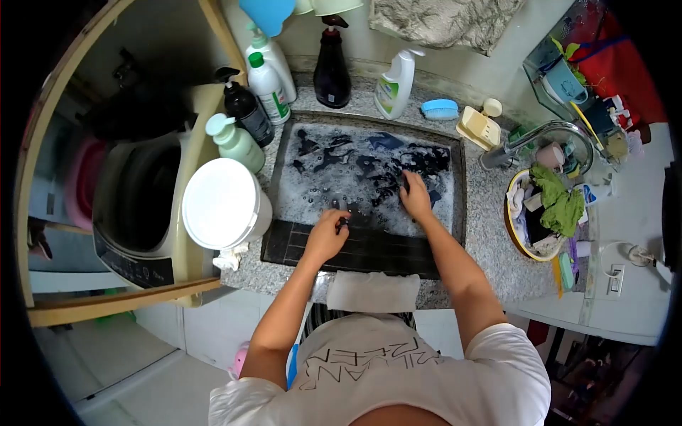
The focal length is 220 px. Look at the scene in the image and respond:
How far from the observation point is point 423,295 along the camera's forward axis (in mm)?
475

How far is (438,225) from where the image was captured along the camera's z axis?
442mm

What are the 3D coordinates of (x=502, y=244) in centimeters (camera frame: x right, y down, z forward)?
(44.3, 8.0, 50.7)

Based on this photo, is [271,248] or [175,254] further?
[271,248]

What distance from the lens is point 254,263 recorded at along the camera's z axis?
47.0cm

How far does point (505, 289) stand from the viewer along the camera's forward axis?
491 millimetres

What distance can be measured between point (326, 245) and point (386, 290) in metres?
0.18

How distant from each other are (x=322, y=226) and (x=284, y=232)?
16.1cm

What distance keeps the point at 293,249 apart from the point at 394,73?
480 millimetres

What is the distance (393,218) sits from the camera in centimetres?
58.6

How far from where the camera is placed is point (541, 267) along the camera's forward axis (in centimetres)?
50.5

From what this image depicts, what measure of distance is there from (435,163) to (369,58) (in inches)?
14.55

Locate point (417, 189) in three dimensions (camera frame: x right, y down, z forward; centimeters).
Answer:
(17.0, -6.5, 50.7)

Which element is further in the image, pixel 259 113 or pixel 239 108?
pixel 259 113

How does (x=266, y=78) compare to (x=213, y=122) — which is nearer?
(x=213, y=122)

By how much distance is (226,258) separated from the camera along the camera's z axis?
460 mm

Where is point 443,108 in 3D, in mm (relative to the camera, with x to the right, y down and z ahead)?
(255, -287, 491)

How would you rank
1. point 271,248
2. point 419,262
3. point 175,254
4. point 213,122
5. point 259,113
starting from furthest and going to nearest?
point 419,262
point 271,248
point 259,113
point 175,254
point 213,122

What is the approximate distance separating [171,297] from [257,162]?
34.9cm

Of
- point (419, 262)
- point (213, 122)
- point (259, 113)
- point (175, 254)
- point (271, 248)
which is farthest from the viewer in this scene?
point (419, 262)

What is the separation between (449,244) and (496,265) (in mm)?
252

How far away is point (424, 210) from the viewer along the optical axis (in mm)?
477

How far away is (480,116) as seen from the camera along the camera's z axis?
505 mm
